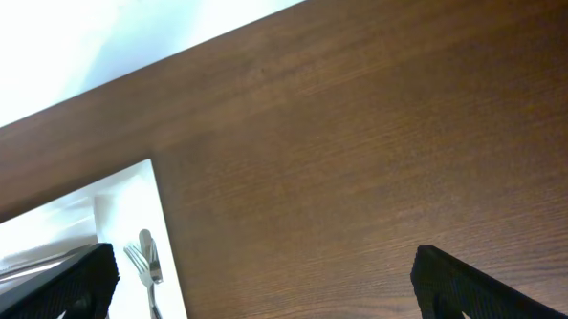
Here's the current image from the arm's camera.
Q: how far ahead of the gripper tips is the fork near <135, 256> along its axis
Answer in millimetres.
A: about 238 mm
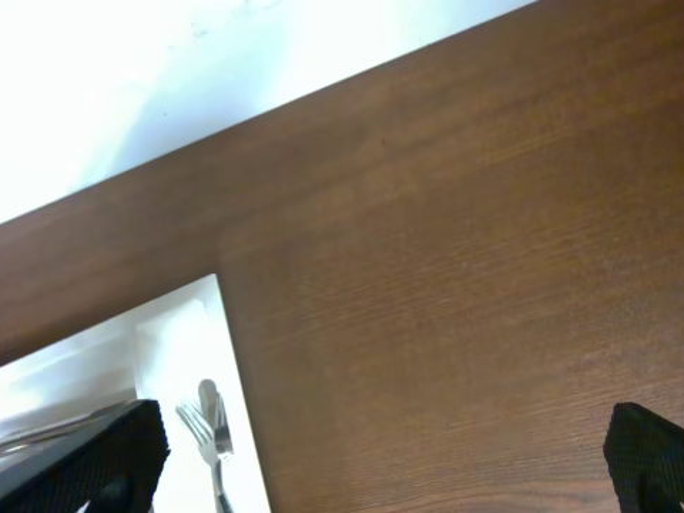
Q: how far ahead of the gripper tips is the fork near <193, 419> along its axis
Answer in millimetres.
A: about 239 mm
